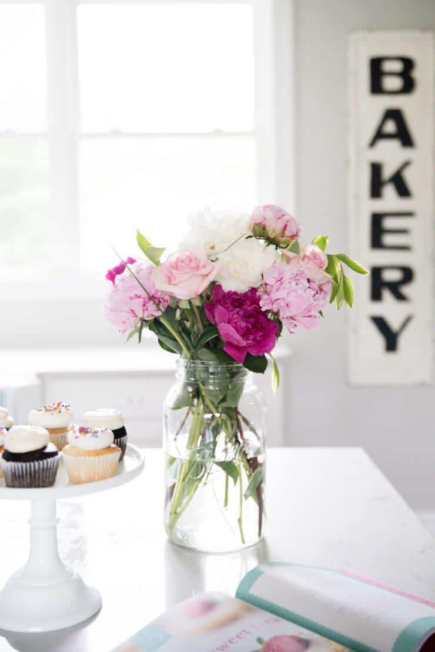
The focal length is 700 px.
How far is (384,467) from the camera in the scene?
3.00 meters

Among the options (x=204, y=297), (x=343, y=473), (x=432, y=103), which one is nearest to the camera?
(x=204, y=297)

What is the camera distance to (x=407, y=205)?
2.87 m

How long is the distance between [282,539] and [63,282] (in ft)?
7.15

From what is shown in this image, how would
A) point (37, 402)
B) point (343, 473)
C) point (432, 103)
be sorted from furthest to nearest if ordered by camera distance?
point (432, 103), point (37, 402), point (343, 473)

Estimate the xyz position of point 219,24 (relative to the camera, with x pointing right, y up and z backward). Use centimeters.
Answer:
(1, 129, -300)

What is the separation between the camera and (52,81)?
2967 millimetres

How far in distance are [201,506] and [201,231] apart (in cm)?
40

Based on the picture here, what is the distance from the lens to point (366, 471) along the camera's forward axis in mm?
1416

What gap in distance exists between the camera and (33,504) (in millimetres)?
874

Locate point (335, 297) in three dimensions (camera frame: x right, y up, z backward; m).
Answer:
(0.18, 0.04, -1.07)

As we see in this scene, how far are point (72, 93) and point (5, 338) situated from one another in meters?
1.08

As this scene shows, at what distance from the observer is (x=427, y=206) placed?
9.41 feet

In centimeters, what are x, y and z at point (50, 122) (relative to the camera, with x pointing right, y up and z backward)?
(-71, 87, -299)

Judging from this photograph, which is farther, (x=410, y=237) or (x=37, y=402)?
(x=410, y=237)

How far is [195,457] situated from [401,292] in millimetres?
2085

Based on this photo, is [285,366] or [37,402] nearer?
[37,402]

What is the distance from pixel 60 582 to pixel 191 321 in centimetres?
38

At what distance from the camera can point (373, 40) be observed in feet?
9.19

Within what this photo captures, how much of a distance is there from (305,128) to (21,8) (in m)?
1.31

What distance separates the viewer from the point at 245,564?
1000 millimetres

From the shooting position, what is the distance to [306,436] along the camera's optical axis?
2.98 meters

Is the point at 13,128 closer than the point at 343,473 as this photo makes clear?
No
